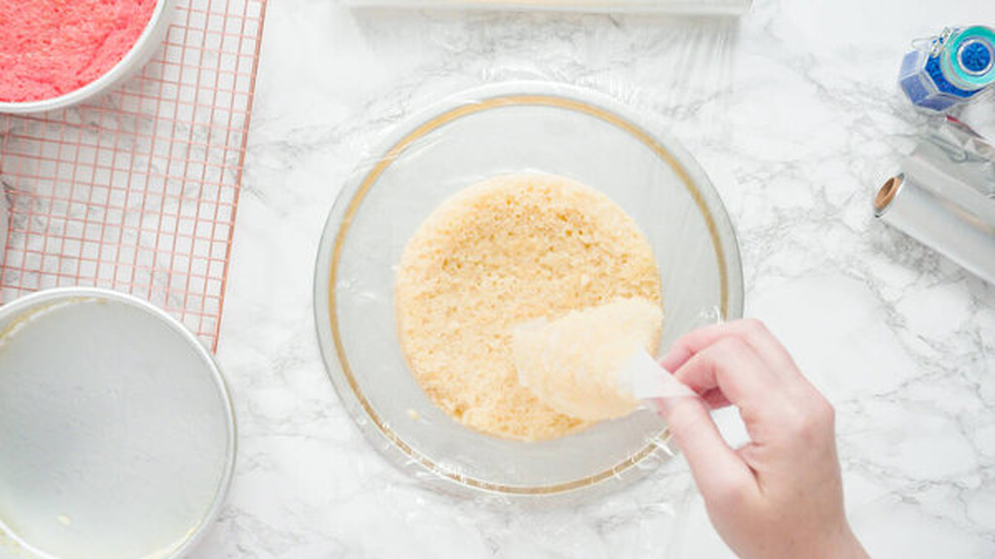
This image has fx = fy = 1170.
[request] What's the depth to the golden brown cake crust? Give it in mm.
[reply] 647 millimeters
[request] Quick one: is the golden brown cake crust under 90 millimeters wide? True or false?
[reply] False
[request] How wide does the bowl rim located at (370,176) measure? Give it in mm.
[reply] 244 millimeters
